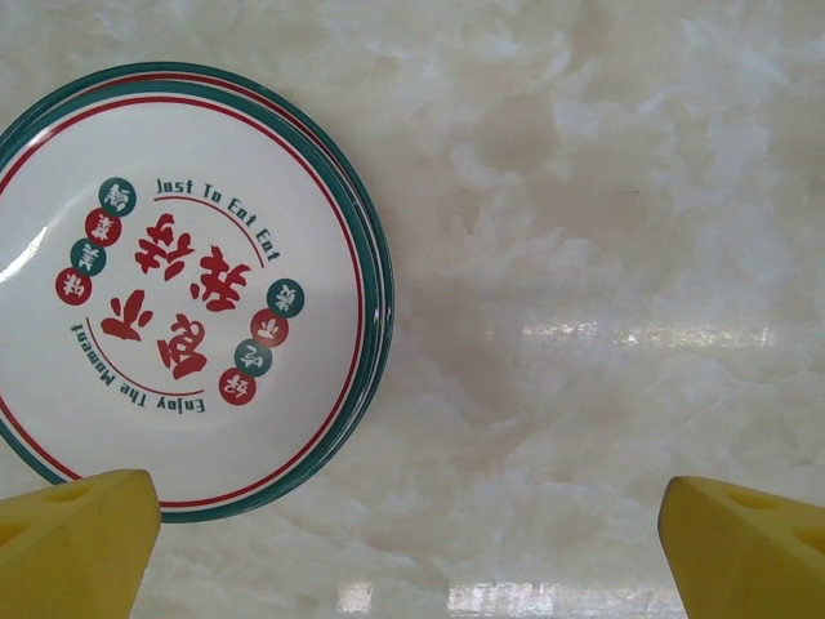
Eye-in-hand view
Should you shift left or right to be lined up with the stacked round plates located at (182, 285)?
left
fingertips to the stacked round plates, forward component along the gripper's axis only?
0.131 m
